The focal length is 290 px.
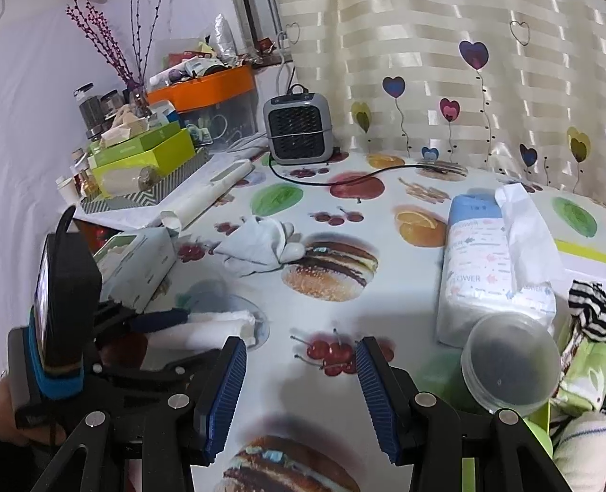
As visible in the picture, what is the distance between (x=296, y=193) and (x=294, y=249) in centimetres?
17.7

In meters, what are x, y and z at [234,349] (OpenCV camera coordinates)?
(-0.026, 0.039, 0.104)

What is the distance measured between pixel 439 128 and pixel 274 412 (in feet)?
1.909

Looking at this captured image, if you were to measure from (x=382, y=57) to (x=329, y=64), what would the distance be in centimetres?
11.3

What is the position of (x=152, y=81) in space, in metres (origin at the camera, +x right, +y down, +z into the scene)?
(-0.403, -0.462, 0.626)

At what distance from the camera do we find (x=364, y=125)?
0.601 metres

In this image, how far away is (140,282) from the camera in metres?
0.285

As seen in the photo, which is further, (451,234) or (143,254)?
(143,254)

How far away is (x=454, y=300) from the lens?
0.568 feet

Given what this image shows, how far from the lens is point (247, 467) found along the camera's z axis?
6.06 inches

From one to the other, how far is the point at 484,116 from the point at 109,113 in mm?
1148

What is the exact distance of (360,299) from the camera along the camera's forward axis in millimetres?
259

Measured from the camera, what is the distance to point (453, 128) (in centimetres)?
51.2

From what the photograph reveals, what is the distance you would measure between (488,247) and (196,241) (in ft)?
1.150

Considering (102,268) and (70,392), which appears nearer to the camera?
(70,392)

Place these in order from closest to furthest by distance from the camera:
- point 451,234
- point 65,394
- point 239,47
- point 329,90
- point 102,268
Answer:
point 65,394
point 451,234
point 102,268
point 329,90
point 239,47

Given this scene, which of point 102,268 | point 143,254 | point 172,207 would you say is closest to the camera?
point 102,268

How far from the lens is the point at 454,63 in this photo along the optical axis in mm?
445

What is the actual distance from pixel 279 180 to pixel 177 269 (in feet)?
0.787

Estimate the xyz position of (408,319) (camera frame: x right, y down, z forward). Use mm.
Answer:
(91, 62, 232)

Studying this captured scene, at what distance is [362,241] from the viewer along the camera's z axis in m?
0.325

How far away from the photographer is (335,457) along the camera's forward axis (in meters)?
0.153

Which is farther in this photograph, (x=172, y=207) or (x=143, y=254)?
(x=172, y=207)
